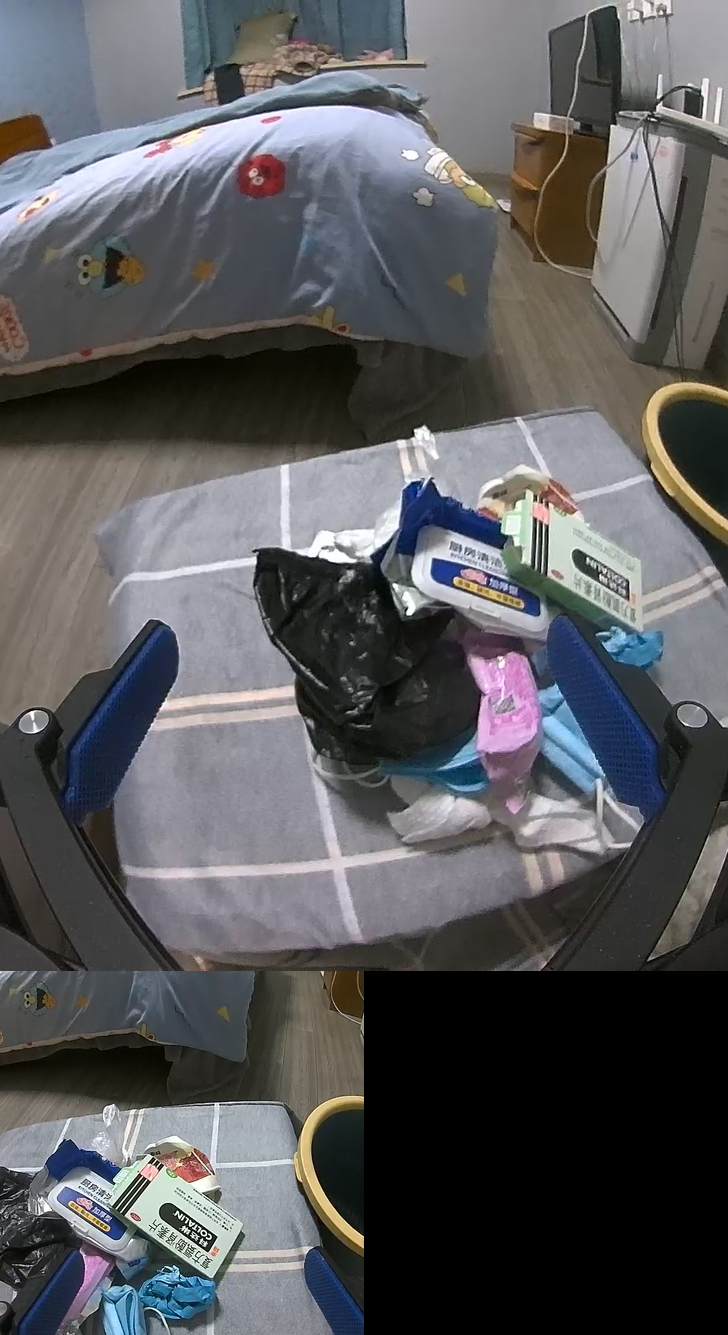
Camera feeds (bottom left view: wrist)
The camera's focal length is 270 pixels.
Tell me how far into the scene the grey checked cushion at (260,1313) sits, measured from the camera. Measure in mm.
238 millimeters
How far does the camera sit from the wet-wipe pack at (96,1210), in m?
0.249 meters
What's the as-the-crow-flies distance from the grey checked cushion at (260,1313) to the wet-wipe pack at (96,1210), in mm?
188 millimeters
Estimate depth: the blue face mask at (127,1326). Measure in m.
0.224 meters
